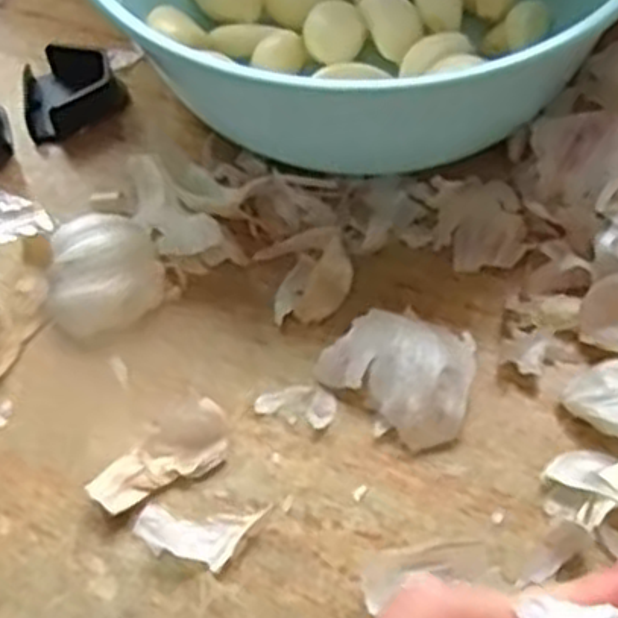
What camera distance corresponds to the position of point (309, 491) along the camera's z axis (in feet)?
0.986

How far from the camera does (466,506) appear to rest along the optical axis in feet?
0.968

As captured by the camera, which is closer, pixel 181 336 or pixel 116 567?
pixel 116 567

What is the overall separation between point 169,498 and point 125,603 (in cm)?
3.2

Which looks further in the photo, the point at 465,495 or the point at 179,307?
the point at 179,307

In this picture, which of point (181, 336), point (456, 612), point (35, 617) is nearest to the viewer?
point (456, 612)

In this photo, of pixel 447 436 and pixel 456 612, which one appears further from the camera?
pixel 447 436

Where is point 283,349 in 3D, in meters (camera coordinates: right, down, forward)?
(-0.008, 0.013, 0.326)

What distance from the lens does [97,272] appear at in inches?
12.59

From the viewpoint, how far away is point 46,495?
11.96 inches

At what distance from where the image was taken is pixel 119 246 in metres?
0.322

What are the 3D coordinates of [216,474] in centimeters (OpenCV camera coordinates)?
(-2.7, 4.9, 30.3)

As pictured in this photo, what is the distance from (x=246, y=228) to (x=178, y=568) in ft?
0.383

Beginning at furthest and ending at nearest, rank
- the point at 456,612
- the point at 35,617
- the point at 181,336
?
the point at 181,336 > the point at 35,617 > the point at 456,612

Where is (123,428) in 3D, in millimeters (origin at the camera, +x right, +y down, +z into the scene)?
(-56, 36, 312)

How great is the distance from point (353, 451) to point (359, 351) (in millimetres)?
30

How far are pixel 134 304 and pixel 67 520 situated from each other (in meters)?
0.070

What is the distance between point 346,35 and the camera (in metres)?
0.367

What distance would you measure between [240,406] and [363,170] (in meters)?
0.092

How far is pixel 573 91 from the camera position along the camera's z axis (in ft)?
1.138

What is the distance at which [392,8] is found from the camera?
0.368 meters

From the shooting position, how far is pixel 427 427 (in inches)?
11.75

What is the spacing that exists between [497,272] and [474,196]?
2.8 centimetres
